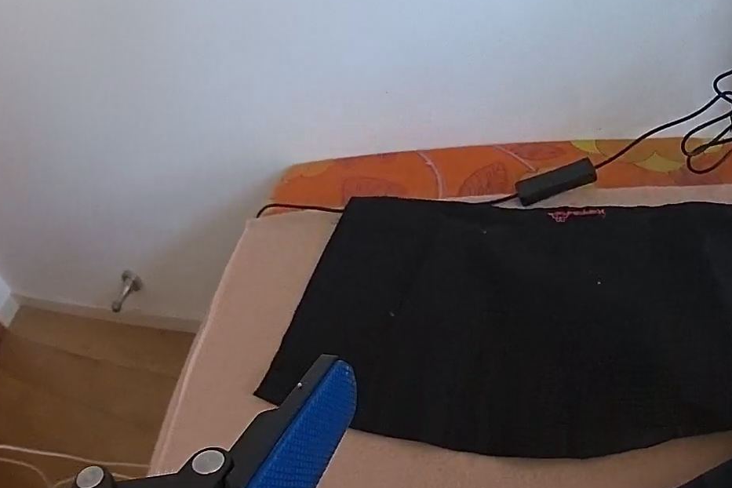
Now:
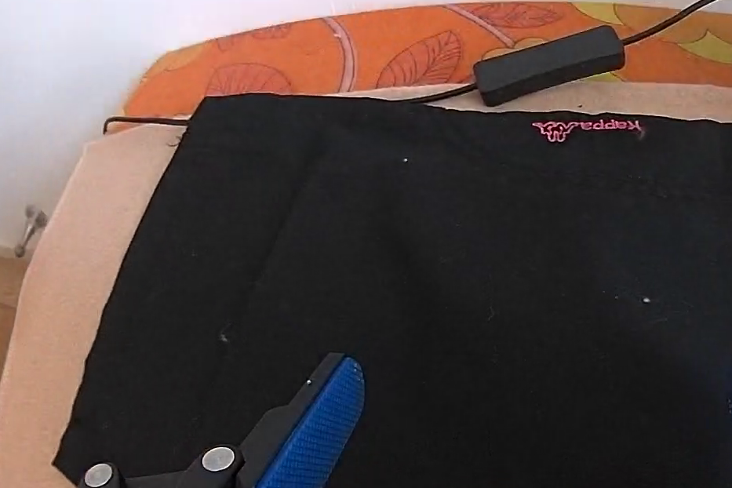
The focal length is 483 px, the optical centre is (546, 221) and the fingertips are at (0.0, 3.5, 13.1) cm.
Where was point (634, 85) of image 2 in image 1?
[603, 190]
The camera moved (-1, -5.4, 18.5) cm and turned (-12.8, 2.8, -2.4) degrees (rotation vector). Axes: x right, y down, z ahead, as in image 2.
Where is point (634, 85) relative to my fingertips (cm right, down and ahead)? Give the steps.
Match in image 1: (603, 190)
Lens distortion: too large to triangulate
Depth by eye ~ 23.3 cm
Right of the camera ~ 4.4 cm
Down from the camera ~ -6.8 cm
From the fingertips = (right, down, depth) - fingertips = (4.4, -6.8, 23.3) - (0.0, 3.5, 13.1) = (4.4, -10.3, 10.2) cm
Between the fingers? no
